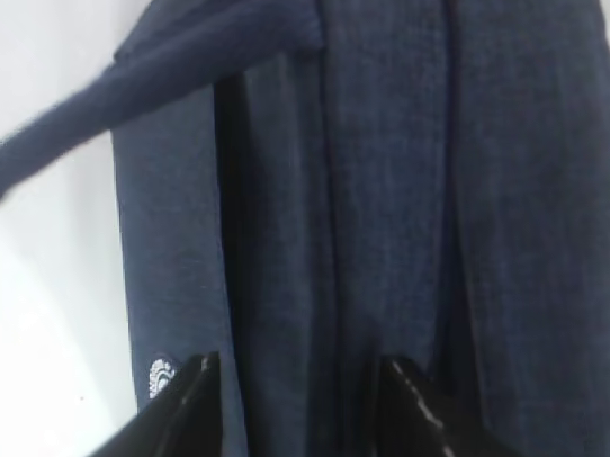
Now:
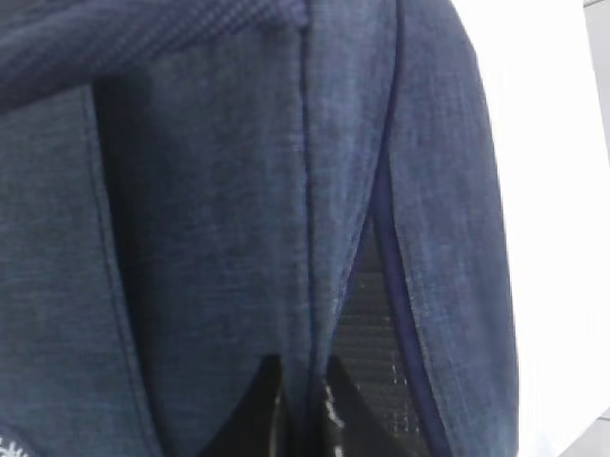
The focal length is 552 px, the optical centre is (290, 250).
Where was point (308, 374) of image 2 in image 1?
on the gripper
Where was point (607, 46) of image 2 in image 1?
out of view
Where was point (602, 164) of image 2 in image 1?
out of view
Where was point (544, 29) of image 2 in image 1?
out of view
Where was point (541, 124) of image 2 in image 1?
out of view
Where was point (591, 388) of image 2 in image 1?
out of view
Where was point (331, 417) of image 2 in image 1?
on the gripper
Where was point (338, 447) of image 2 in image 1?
on the gripper
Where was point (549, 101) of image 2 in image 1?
out of view
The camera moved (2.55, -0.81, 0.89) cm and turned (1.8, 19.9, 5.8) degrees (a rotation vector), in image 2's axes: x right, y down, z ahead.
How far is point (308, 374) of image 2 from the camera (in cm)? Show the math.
Same point in image 1: it moves with the camera, so can't triangulate
Depth by eye: about 10.4 cm
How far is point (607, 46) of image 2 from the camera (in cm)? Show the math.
Same point in image 1: out of view, so can't triangulate
Depth by eye: about 80.4 cm
